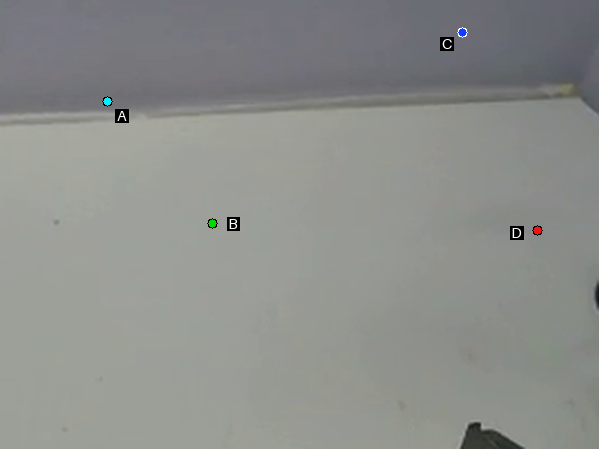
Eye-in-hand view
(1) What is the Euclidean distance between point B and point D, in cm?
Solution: 30.3
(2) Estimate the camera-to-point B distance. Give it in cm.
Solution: 67.7
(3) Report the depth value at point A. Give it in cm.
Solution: 76.7
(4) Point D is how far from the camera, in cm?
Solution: 79.5
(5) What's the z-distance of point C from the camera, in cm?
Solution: 93.2
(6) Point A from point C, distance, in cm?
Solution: 38.0
